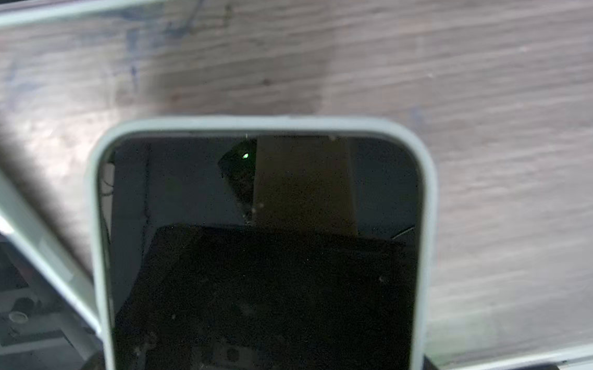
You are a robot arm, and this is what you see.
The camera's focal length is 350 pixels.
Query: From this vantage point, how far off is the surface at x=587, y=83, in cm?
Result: Relative to the camera, the surface at x=587, y=83 sits at a depth of 11.1 centimeters.
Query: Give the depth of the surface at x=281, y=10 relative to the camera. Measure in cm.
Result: The scene depth at the surface at x=281, y=10 is 8.2 centimeters.
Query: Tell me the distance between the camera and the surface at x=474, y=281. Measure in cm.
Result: The surface at x=474, y=281 is at a depth of 16.2 centimeters.
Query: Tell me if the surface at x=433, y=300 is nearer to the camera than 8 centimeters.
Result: No
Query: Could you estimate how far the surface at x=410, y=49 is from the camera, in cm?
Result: The z-distance from the camera to the surface at x=410, y=49 is 9.4 centimeters.
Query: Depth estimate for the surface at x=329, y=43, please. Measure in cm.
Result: The estimated depth of the surface at x=329, y=43 from the camera is 8.9 centimeters.
